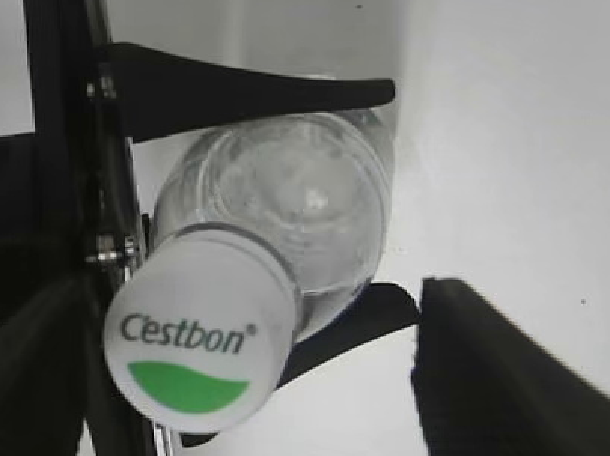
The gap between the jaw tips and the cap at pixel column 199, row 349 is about 9mm.
